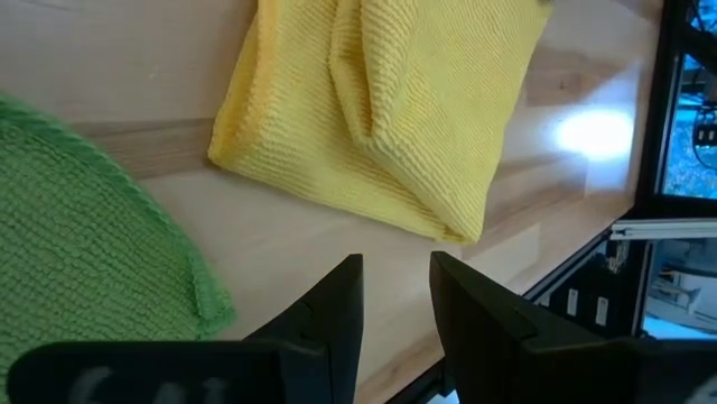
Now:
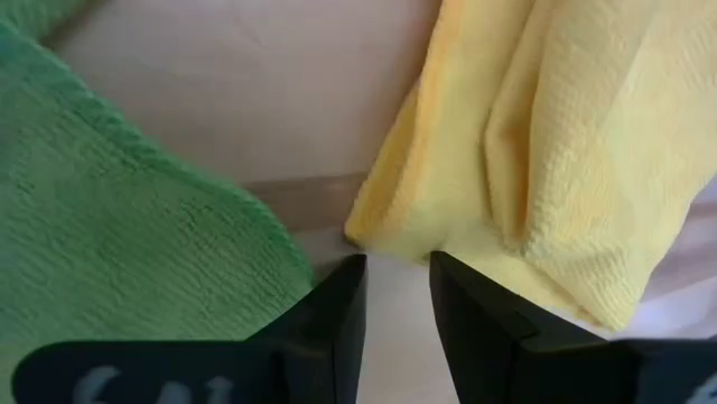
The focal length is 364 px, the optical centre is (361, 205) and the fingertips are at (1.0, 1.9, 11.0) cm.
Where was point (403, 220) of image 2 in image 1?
[260, 127]
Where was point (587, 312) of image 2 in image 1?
[452, 230]
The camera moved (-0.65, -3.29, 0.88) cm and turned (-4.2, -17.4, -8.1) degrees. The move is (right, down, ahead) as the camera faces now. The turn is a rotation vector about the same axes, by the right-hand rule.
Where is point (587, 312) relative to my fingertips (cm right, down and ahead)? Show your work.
Match in image 1: (452, 230)
Lens distortion: small
Corrected for the turn = (452, 230) rotated by (4.2, 17.4, 8.1) degrees = (579, 227)
Disparity in y = 227 - 312 = -85 px
Pixels from centre = 227 - 205 = 22 px
Depth = (focal length * move down - pixels from centre * move ahead) / disparity = (364 * (-3.29) - 22 * 0.88) / (-85) = (-1197.56 - 19.36) / (-85) = -1216.92 / (-85) = 14.3 cm
Right of the camera = (x - centre x) * depth / focal length = (587 - 361) * 14.3 / 364 = 8.9 cm
Down from the camera = (y - centre y) * depth / focal length = (312 - 205) * 14.3 / 364 = 4.2 cm
From the fingertips = (right, down, depth) - fingertips = (8.9, 4.2, 14.3) - (1.0, 1.9, 11.0) = (7.9, 2.3, 3.3) cm
Would closing now pinch that exact spot? no
